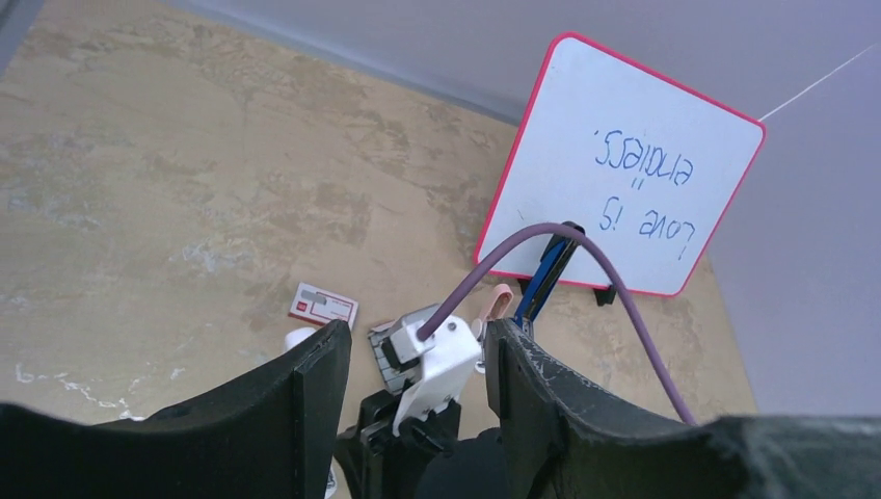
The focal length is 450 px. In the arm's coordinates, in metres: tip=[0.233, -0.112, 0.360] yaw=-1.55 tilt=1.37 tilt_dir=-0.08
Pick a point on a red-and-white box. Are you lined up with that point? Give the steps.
Red-and-white box: at (319, 306)
Spot straight below the gripper: (280, 443)
Error right in the picture ≈ 0.014 m
Error up in the picture ≈ 0.138 m
Picture right, in the arm's axes = (cos(yaw), sin(yaw)) = (cos(-1.55), sin(-1.55)) = (0.021, -1.000)
Picture up, in the arm's axes = (-sin(yaw), cos(yaw)) = (1.000, 0.021)
Move = error right × picture right + error up × picture up = 0.014 × (0.021, -1.000) + 0.138 × (1.000, 0.021) = (0.138, -0.011) m
Target = tip + move = (0.233, -0.112) + (0.138, -0.011) = (0.371, -0.123) m
Distance to move = √(0.138² + (-0.011)²) = 0.138 m
Lined up (within 0.02 m)? 0.138 ≥ 0.02, so no
